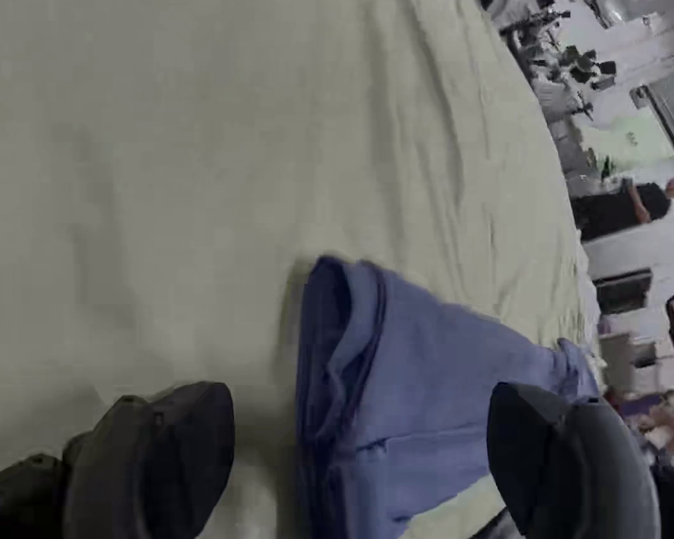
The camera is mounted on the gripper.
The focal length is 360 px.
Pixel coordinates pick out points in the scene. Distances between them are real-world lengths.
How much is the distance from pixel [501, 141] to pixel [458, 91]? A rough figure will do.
It's about 14cm.
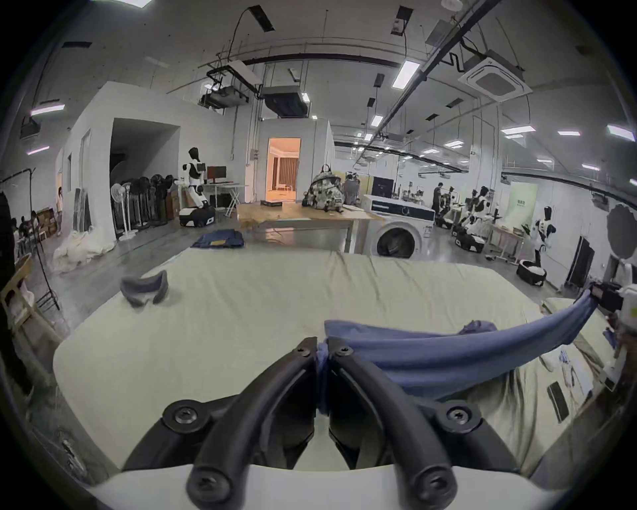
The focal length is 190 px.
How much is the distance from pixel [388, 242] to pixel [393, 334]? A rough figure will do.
It's about 130cm.
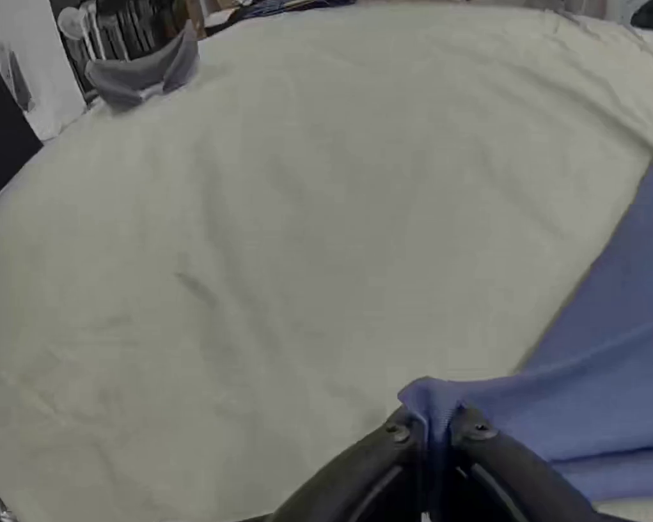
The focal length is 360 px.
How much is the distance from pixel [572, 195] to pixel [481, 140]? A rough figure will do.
It's about 9cm.
